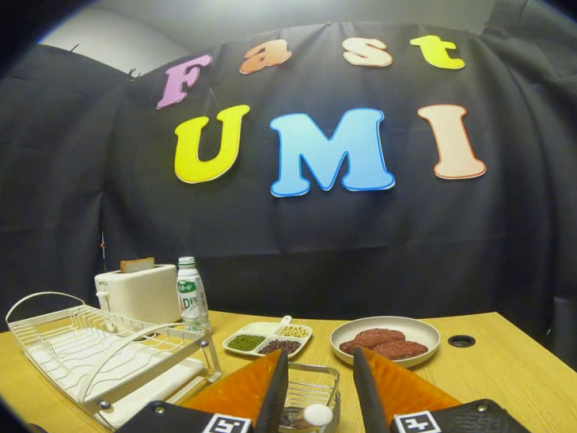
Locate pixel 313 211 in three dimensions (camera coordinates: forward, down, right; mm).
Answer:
(728, -16, 68)

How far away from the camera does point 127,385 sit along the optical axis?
17.0 centimetres

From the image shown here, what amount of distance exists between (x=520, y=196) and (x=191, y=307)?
93.3 centimetres

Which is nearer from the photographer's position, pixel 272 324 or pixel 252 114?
pixel 272 324

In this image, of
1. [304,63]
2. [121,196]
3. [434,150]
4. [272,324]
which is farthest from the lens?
[121,196]

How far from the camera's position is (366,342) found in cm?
39.4

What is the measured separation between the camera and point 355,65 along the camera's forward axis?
0.760 metres

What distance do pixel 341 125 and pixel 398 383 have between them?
2.540 ft

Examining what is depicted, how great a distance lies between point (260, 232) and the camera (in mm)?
761

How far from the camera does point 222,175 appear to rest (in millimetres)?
816

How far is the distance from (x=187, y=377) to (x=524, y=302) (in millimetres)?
864

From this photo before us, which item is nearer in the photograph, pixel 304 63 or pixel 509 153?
pixel 509 153

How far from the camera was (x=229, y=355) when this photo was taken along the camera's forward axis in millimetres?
403

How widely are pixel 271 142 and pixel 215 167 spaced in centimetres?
20.3

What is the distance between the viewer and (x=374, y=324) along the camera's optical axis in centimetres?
48.5

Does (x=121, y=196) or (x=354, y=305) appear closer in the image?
(x=354, y=305)

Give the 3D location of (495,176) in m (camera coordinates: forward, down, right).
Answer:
(0.577, -0.162, 0.594)

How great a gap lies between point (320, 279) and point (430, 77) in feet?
2.868

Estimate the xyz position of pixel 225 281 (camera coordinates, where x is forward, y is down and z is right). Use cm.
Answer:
(77.0, 22.5, -20.2)

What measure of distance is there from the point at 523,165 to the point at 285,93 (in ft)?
2.671

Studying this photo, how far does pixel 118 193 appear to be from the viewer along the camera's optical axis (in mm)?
936

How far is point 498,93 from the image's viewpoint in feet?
1.906

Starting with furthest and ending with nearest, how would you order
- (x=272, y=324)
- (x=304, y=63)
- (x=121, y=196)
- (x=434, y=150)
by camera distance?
(x=121, y=196), (x=304, y=63), (x=434, y=150), (x=272, y=324)
